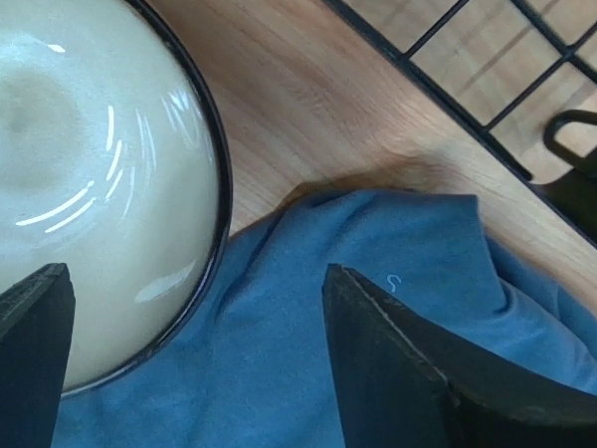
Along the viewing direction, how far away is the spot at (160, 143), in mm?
~178 millimeters.
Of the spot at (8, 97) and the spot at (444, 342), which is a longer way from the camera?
The spot at (8, 97).
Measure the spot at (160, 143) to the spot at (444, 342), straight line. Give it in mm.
~106 millimeters.
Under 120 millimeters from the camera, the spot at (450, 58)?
No.
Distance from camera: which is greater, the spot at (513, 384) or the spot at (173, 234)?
The spot at (173, 234).
